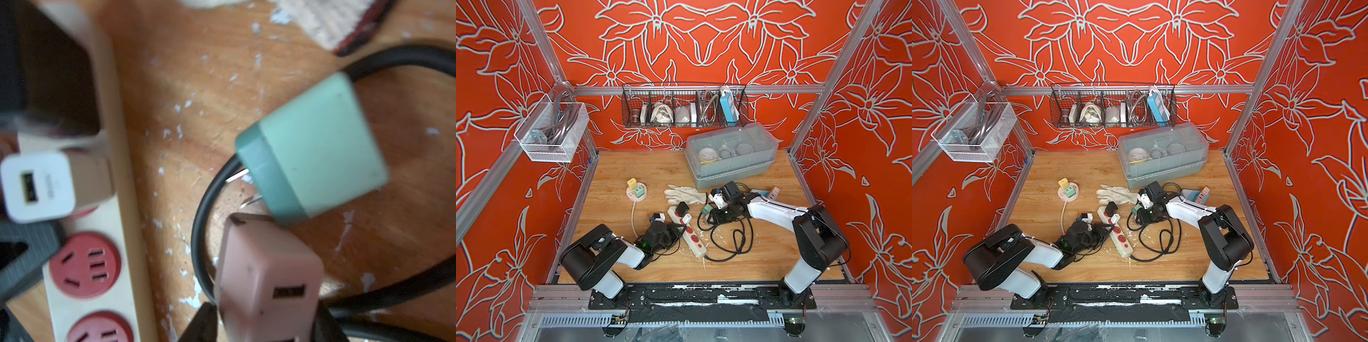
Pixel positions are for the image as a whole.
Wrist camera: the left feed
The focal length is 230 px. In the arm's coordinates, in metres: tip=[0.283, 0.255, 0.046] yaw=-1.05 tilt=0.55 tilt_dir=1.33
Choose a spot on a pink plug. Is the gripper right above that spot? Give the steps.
Pink plug: pixel (267, 285)
Going straight down, the gripper lands at: (263, 314)
Error right in the image ≈ 0.008 m
Error up in the image ≈ 0.023 m
Image right, in the arm's axes = (cos(yaw), sin(yaw)) = (cos(-1.05), sin(-1.05)) = (0.498, -0.867)
Image up, in the arm's axes = (-sin(yaw), cos(yaw)) = (0.867, 0.498)
Move = error right * image right + error up * image up = 0.008 * (0.498, -0.867) + 0.023 * (0.867, 0.498) = (0.024, 0.005) m
New position = tip + move = (0.283, 0.255) + (0.024, 0.005) = (0.307, 0.260) m
Distance to move = sqrt(0.024^2 + 0.005^2) = 0.025 m
Lined up (within 0.02 m)? 0.025 >= 0.02, so no
